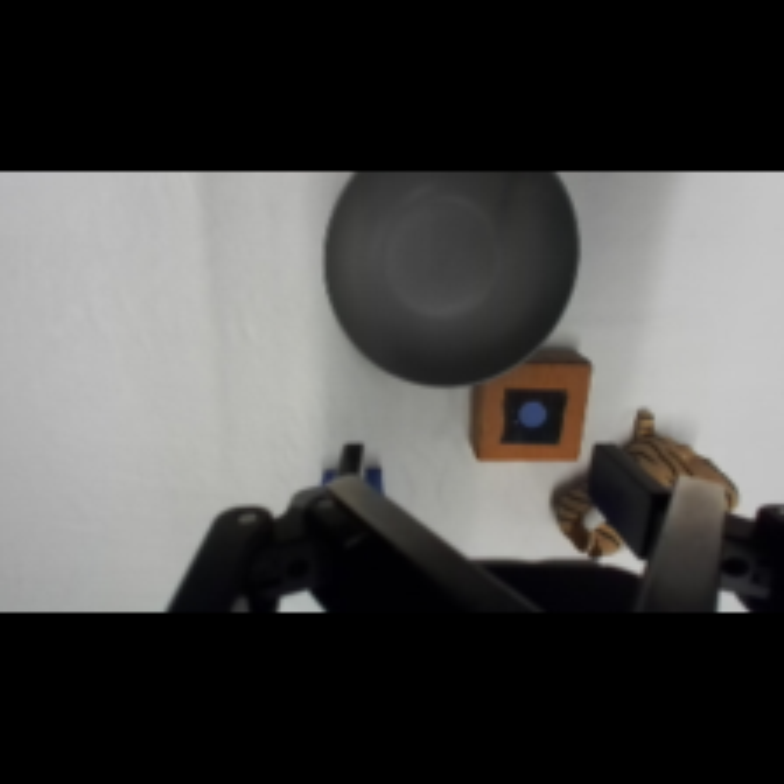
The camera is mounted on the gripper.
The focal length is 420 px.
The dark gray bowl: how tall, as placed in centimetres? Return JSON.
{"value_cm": 5.6}
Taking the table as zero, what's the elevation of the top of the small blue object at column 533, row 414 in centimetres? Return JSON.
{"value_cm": 3.7}
